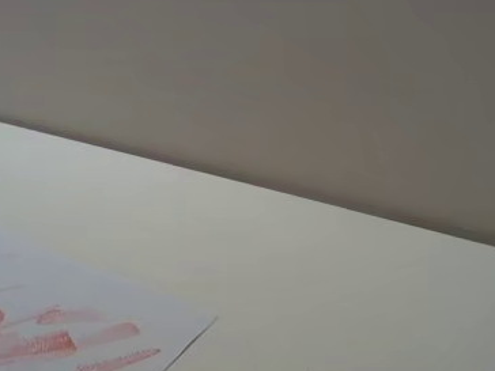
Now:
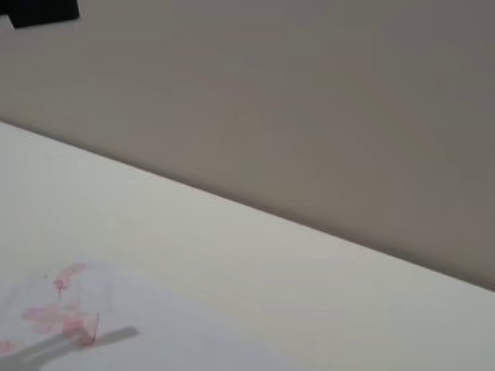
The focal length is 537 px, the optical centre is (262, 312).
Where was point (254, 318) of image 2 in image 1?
[55, 232]
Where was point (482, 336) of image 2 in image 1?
[267, 228]
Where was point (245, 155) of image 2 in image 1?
[55, 85]
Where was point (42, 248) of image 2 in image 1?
out of view
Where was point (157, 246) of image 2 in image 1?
out of view
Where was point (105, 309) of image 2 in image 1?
out of view
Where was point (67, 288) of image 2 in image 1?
out of view
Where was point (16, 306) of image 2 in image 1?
out of view
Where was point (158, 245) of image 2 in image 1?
out of view
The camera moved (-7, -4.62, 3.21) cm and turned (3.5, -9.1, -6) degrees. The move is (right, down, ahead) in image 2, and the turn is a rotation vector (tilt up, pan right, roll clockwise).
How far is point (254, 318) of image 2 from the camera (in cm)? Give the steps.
Match in image 1: (55, 232)
Lens distortion: small
With the camera's turn undone = (55, 232) rotated by (-3.5, 9.1, 6) degrees = (156, 252)
Parallax in x = 156 - 254 = -98 px
Pixels from centre = 156 - 262 = -106 px
Depth = (focal length * move right - pixels from centre * move ahead) / parallax = (537 * (-7) - (-106) * 3.21) / (-98) = (-3759 - (-340.26)) / (-98) = -3418.74 / (-98) = 34.9 cm
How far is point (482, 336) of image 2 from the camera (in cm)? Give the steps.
Match in image 1: (267, 228)
Lens distortion: small
With the camera's turn undone = (267, 228) rotated by (-3.5, 9.1, 6) degrees = (360, 266)
Parallax in x = 360 - 482 = -122 px
Pixels from centre = 360 - 262 = 98 px
Depth = (focal length * move right - pixels from centre * move ahead) / parallax = (537 * (-7) - 98 * 3.21) / (-122) = (-3759 - 314.58) / (-122) = -4073.58 / (-122) = 33.4 cm
